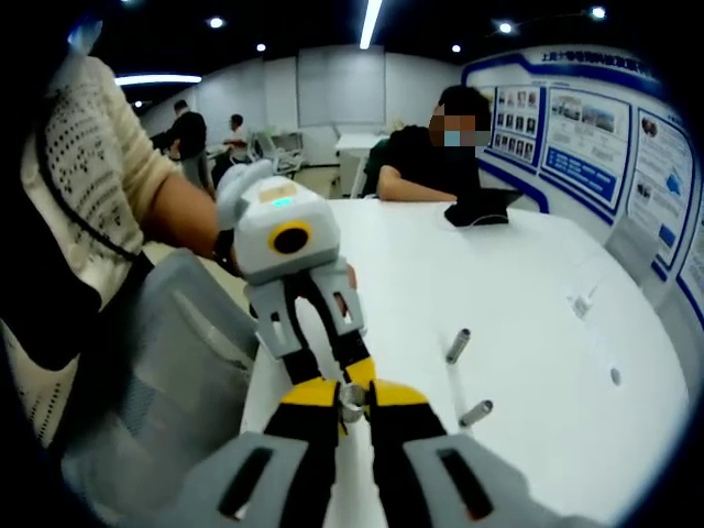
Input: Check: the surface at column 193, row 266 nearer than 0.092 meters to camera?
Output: no
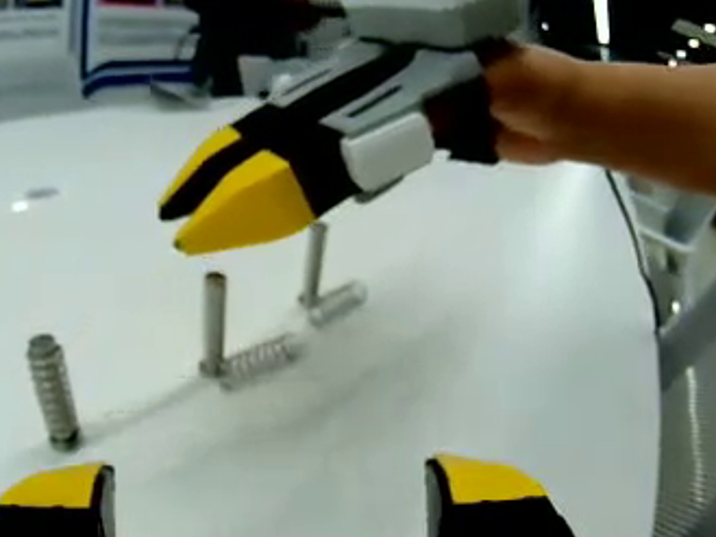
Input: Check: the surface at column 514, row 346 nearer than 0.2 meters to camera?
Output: no
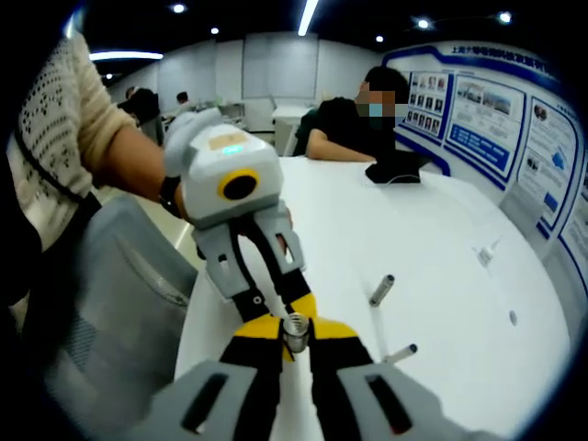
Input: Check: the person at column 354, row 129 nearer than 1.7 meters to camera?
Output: yes
